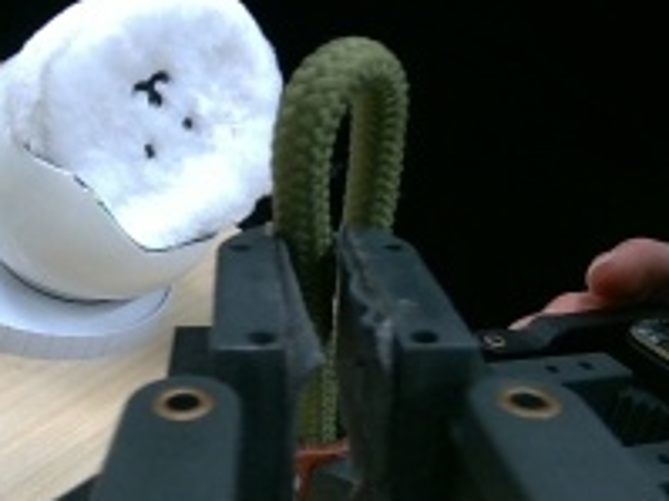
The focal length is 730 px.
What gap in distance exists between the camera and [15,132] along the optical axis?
0.943ft

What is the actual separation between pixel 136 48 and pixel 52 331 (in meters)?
0.134

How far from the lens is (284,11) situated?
1.179 metres

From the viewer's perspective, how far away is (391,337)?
0.257 ft

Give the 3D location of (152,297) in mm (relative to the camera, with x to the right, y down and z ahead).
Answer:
(-98, 25, 384)

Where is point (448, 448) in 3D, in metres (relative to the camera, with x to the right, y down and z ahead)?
(0.012, 0.020, 0.077)

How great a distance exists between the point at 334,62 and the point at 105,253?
22.5cm

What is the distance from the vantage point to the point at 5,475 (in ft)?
0.877

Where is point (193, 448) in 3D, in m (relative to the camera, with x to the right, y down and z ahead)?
(-0.012, 0.017, 0.062)

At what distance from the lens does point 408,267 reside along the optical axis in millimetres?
93

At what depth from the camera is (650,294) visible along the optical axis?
0.203m

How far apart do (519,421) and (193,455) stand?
0.029 m

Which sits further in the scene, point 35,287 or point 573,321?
point 35,287

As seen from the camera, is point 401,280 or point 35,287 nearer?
point 401,280

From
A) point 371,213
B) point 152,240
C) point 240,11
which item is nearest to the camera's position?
point 371,213

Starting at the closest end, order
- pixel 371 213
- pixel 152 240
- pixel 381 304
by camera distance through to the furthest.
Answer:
1. pixel 381 304
2. pixel 371 213
3. pixel 152 240

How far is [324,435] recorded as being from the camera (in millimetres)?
133

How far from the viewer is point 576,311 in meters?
0.200

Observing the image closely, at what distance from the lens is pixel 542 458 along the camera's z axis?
63 millimetres

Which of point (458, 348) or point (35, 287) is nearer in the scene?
point (458, 348)

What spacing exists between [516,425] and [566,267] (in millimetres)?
1199

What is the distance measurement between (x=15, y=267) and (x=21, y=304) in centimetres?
1.8
